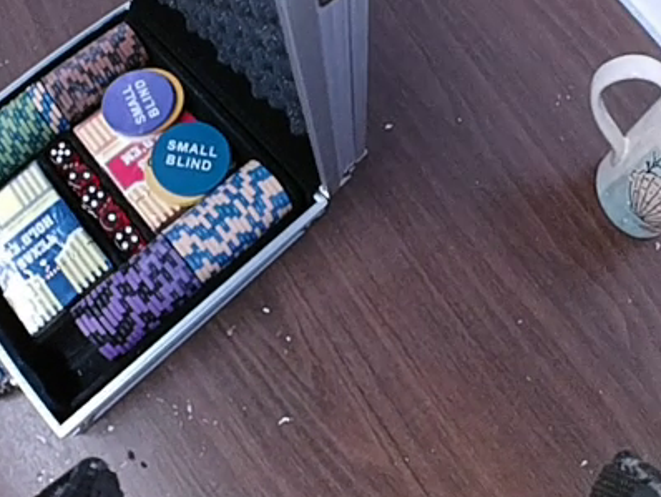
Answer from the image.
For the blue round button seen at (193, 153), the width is 5 centimeters.
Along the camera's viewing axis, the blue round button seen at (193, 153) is 33 centimeters out.
